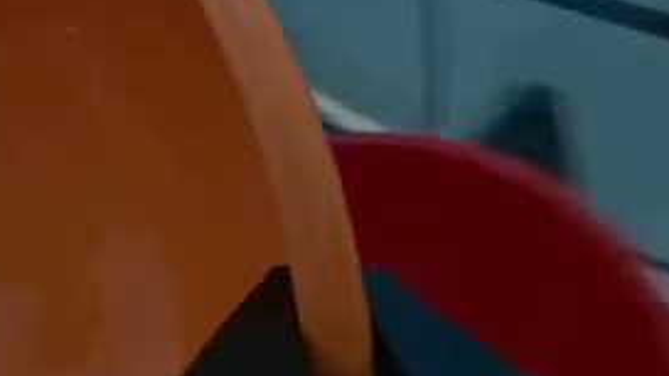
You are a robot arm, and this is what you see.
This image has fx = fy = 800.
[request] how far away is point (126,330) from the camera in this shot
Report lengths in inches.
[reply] It's roughly 5.8in from the lens.
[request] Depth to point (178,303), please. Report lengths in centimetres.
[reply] Maybe 14.3cm.
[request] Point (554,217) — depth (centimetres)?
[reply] 28.8cm or so.
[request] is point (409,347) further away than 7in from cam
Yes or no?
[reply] No.
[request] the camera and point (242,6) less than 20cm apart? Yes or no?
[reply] Yes.
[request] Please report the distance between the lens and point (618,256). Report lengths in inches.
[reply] I'd estimate 10.6in.
